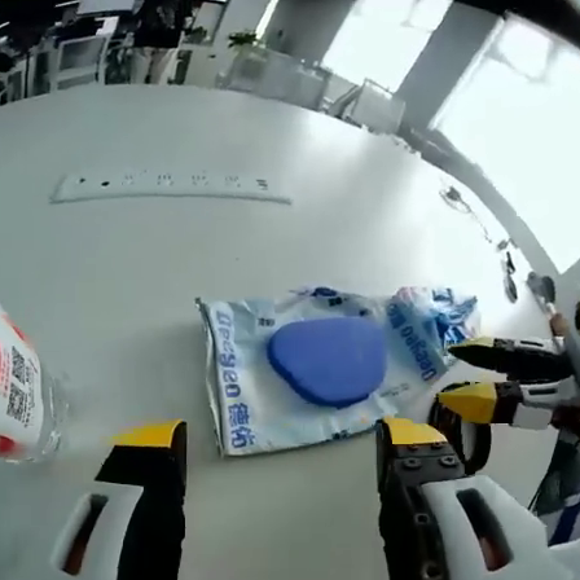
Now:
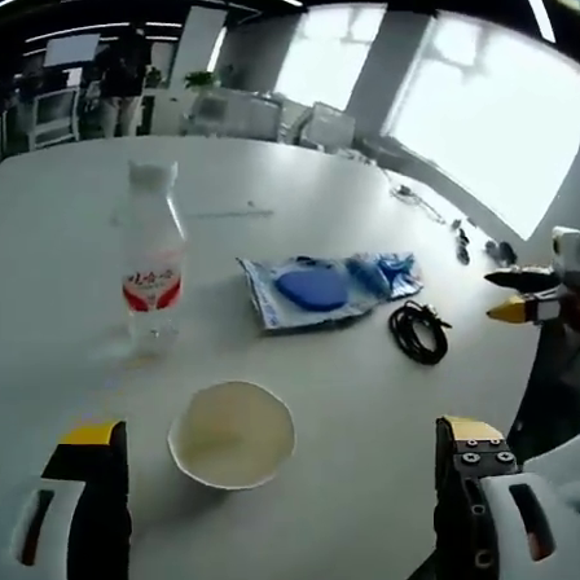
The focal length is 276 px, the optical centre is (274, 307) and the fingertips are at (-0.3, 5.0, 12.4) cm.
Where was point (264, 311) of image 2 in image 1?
[228, 418]
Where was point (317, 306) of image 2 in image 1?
[329, 400]
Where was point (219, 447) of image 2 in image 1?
out of view
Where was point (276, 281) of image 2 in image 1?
[267, 343]
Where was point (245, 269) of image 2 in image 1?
[208, 325]
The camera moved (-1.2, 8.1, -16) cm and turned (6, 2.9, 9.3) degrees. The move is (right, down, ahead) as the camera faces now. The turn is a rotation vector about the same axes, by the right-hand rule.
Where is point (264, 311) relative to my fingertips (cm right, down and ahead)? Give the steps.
In image 1: (228, 418)
Lens distortion: small
Without the rotation = (228, 418) rotated by (-6, -2.9, -9.3) degrees = (233, 462)
Parallax in y = 462 − 311 = 151 px
Pixels from centre = 462 − 307 = 155 px
Depth = (focal length × move down − pixels from centre × move ahead) ÷ parallax = (276 × 8.1 − 155 × (-16)) ÷ 151 = (2235.6 − (-2480)) ÷ 151 = 4715.6 ÷ 151 = 31.2 cm
Right of the camera = (x − centre x) × depth ÷ focal length = (264 − 274) × 31.2 ÷ 276 = -1.1 cm
Down from the camera = (y − centre y) × depth ÷ focal length = (311 − 307) × 31.2 ÷ 276 = 0.5 cm
Offset = (right, down, depth) − fingertips = (-1.1, 0.5, 31.2) − (-0.3, 5.0, 12.4) = (-0.8, -4.5, 18.8) cm
Is that point where the fingertips would close? no
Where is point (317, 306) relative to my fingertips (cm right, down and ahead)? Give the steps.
In image 1: (329, 400)
Lens distortion: small
Without the rotation = (329, 400) rotated by (-6, -2.9, -9.3) degrees = (334, 423)
Parallax in y = 423 − 306 = 117 px
Pixels from centre = 423 − 307 = 116 px
Depth = (focal length × move down − pixels from centre × move ahead) ÷ parallax = (276 × 8.1 − 116 × (-16)) ÷ 117 = (2235.6 − (-1856)) ÷ 117 = 4091.6 ÷ 117 = 35.0 cm
Right of the camera ≈ 5.6 cm
Down from the camera ≈ -0.2 cm
Offset = (right, down, depth) − fingertips = (5.6, -0.2, 35.0) − (-0.3, 5.0, 12.4) = (5.9, -5.2, 22.6) cm
Is that point where the fingertips would close? no
